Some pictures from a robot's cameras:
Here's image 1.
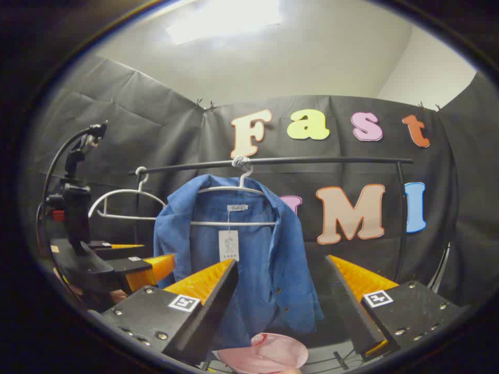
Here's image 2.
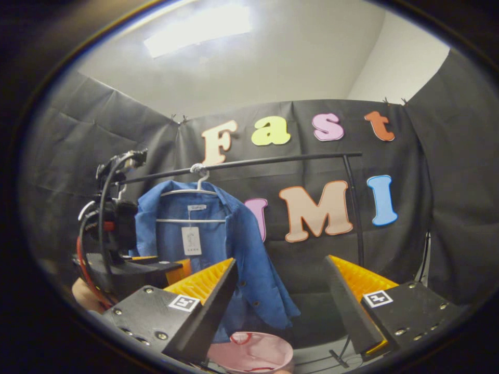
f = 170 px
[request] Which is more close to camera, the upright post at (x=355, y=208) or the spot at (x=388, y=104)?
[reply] The closer one is the upright post at (x=355, y=208).
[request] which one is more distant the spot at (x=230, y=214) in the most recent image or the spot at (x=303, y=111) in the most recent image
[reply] the spot at (x=303, y=111) in the most recent image
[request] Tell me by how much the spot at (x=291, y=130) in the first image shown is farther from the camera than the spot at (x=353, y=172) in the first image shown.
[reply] The gap is 18.8 centimetres.
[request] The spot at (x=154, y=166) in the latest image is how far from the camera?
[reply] Roughly 94.6 centimetres from the viewpoint.
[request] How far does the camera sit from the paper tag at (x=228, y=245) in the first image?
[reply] That's 38.9 centimetres.
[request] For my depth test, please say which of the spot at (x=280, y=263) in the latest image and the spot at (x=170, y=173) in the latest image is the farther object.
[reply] The spot at (x=280, y=263) in the latest image is farther.
